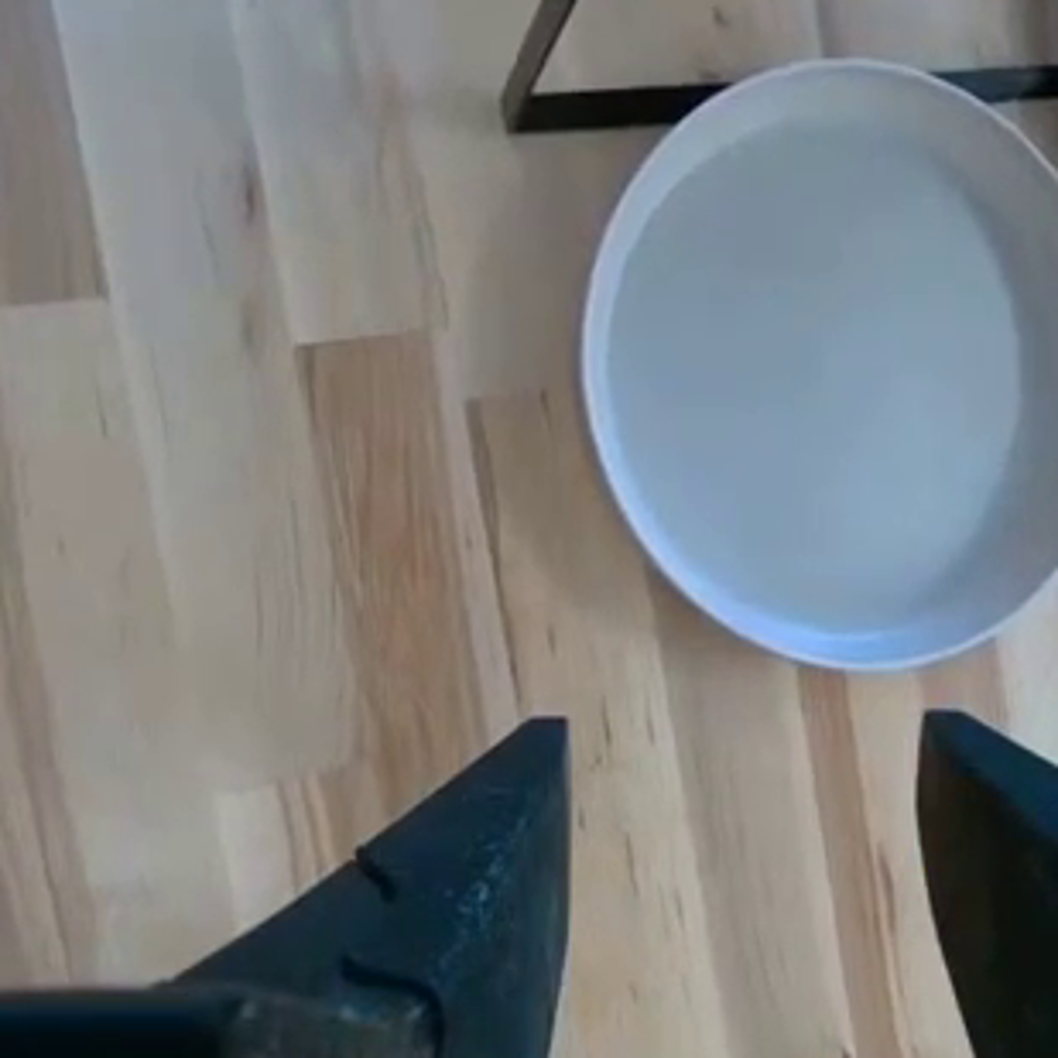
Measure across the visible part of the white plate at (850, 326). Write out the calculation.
True span: about 18.7 cm
Edges: (852, 63), (852, 665)
Span in pixels = 665 - 63 = 602 px
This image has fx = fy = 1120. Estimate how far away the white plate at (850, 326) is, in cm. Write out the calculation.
Distance = focal length * true span / span in pixels = 1120 * 18.7 / 602 = 34.8 cm
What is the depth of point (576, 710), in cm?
33.7
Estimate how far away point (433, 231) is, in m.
0.321
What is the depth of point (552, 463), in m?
0.334
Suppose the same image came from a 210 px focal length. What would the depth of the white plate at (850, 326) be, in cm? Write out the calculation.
Distance = focal length * true span / span in pixels = 210 * 18.7 / 602 = 6.5 cm
